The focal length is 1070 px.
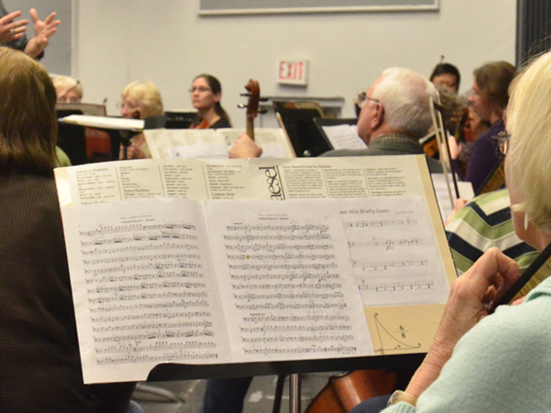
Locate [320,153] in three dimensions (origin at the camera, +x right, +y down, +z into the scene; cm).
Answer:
(18, -21, 426)

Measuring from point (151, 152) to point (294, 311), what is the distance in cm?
217

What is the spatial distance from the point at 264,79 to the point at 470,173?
160 inches

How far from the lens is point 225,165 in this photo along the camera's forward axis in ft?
6.58

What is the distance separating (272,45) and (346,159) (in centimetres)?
627

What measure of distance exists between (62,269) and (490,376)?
3.97ft

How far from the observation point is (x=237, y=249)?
6.31ft

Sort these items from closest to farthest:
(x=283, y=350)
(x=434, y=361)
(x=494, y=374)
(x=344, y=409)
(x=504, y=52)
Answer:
(x=494, y=374)
(x=434, y=361)
(x=283, y=350)
(x=344, y=409)
(x=504, y=52)

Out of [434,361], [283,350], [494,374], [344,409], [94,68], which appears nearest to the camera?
[494,374]

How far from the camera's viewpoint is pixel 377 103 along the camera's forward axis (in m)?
3.56

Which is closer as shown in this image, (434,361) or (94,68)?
(434,361)

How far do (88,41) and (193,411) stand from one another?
17.1 feet

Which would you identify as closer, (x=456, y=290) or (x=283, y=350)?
(x=456, y=290)

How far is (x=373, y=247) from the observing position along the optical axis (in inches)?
78.3

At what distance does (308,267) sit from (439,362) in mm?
794

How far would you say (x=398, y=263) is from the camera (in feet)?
6.53

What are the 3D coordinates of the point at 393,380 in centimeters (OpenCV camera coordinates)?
(30, 44, 266)

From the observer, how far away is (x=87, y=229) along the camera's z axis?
6.14 feet

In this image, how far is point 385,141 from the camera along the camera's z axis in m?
3.44

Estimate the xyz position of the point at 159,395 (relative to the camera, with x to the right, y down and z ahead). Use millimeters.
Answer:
(-474, 772, 4390)

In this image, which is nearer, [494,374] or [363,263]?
[494,374]

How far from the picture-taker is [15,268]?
1.96 m

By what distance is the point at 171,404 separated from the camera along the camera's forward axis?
4.33m
